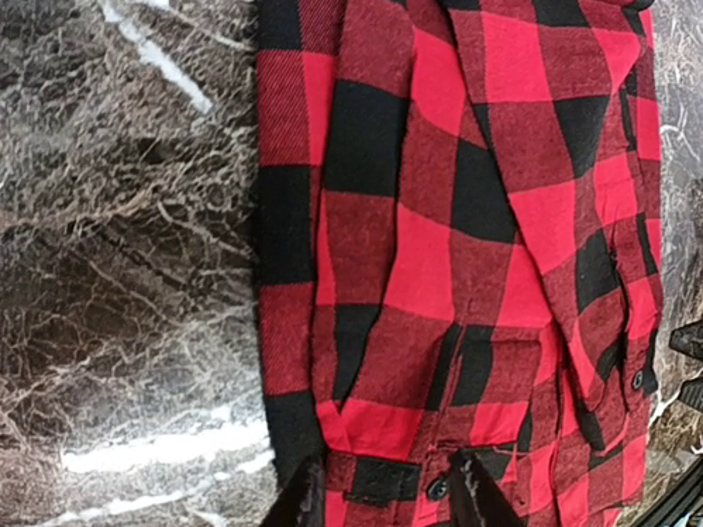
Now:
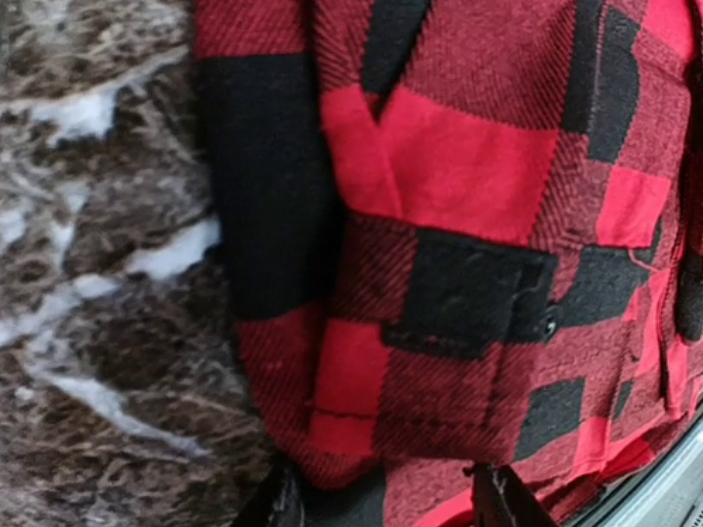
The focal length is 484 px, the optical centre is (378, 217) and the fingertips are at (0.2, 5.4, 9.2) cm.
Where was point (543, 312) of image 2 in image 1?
[418, 486]
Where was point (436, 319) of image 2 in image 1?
[366, 490]
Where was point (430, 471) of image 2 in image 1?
out of view
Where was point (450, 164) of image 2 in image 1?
[372, 427]
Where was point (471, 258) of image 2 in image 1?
[380, 466]
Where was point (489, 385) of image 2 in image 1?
[392, 518]
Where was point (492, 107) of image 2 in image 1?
[393, 399]
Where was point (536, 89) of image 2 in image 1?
[416, 387]
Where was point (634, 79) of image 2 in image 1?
[489, 358]
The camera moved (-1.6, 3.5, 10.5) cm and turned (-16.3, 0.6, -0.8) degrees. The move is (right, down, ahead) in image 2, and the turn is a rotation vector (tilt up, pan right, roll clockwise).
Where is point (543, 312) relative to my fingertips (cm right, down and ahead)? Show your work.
In image 1: (418, 486)
Lens distortion: significant, but it mostly cancels in the depth
With the camera's turn undone = (418, 486) rotated by (16.3, -0.6, 0.8) degrees = (407, 327)
Parallax in x = 407 − 543 = -136 px
Pixels from centre = 407 − 378 = 29 px
Depth = (focal length × move right − pixels from centre × move ahead) ÷ parallax = (484 × (-1.6) − 29 × 10.5) ÷ (-136) = (-774.4 − 304.5) ÷ (-136) = -1078.9 ÷ (-136) = 7.9 cm
Right of the camera ≈ 2.9 cm
Down from the camera ≈ 1.6 cm
Offset = (right, down, depth) − fingertips = (2.9, 1.6, 7.9) − (0.2, 5.4, 9.2) = (2.7, -3.8, -1.3) cm
If I closed now, would that point be between the fingertips? no
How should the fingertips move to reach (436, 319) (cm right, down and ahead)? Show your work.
In image 1: (366, 490)
Lens distortion: significant, but it mostly cancels in the depth
With the camera's turn undone = (366, 490) rotated by (16.3, -0.6, 0.8) degrees = (360, 330)
Parallax in x = 360 − 436 = -76 px
Pixels from centre = 360 − 378 = -18 px
Depth = (focal length × move right − pixels from centre × move ahead) ÷ parallax = (484 × (-1.6) − (-18) × 10.5) ÷ (-76) = (-774.4 − (-189)) ÷ (-76) = -585.4 ÷ (-76) = 7.7 cm
Right of the camera = (x − centre x) × depth ÷ focal length = (436 − 378) × 7.7 ÷ 484 = 0.9 cm
Down from the camera = (y − centre y) × depth ÷ focal length = (319 − 217) × 7.7 ÷ 484 = 1.6 cm
Offset = (right, down, depth) − fingertips = (0.9, 1.6, 7.7) − (0.2, 5.4, 9.2) = (0.7, -3.8, -1.5) cm
If I closed now, would that point be between the fingertips? no
